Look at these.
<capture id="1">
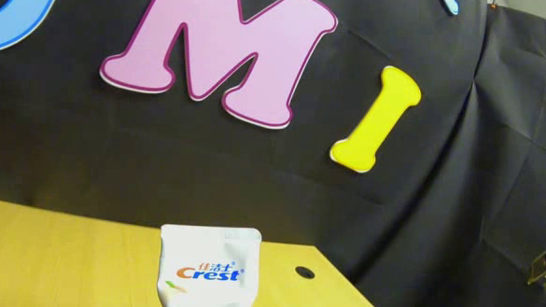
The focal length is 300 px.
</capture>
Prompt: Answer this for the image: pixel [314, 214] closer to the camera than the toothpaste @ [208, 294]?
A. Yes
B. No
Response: B

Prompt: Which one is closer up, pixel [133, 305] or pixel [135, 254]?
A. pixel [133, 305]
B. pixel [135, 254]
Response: A

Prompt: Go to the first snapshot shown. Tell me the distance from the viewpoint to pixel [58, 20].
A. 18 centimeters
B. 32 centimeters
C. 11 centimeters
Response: B

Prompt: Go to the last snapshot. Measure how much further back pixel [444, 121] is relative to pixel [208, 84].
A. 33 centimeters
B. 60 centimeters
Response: A

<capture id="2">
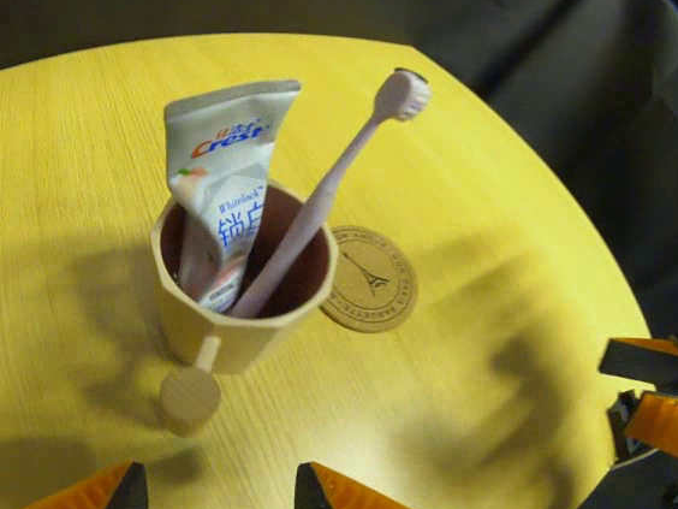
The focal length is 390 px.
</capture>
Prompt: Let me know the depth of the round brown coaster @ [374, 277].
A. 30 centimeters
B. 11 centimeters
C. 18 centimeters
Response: A

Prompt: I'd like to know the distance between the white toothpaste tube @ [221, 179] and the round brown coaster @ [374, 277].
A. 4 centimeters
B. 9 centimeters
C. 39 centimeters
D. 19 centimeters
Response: D

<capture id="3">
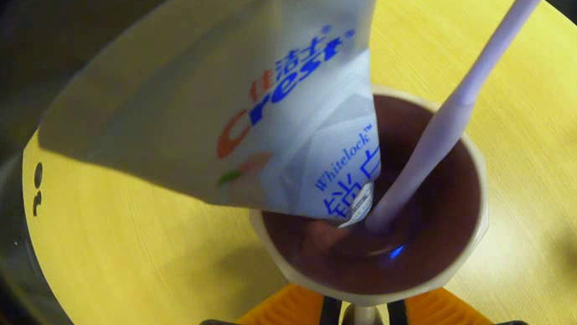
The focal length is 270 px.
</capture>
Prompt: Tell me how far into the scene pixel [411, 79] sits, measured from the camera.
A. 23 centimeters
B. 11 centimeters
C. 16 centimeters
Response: A

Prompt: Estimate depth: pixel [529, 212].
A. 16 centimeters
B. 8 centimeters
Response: A

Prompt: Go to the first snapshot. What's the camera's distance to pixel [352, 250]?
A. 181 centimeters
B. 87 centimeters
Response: B

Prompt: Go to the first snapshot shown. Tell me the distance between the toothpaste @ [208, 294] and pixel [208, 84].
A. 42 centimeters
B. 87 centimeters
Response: A

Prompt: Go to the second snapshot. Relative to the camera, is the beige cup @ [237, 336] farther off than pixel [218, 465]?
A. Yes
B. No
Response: B

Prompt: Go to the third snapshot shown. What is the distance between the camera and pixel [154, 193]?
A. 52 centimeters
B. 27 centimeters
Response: B

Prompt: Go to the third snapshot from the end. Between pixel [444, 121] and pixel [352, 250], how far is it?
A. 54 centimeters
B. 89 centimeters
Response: A

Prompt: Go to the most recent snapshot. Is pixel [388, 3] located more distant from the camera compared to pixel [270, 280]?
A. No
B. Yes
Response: B

